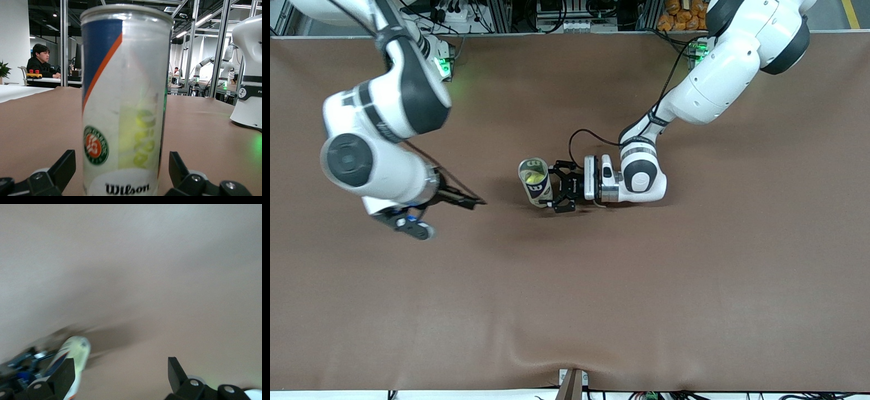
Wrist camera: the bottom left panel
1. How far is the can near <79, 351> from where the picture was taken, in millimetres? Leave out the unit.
395
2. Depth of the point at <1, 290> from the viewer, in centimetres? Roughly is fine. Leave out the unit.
40
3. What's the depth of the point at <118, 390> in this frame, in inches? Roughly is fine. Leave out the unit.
21
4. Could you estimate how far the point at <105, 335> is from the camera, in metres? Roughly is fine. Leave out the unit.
0.46
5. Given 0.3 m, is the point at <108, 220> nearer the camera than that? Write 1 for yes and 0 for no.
0
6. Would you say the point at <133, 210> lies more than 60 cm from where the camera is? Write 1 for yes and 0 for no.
0
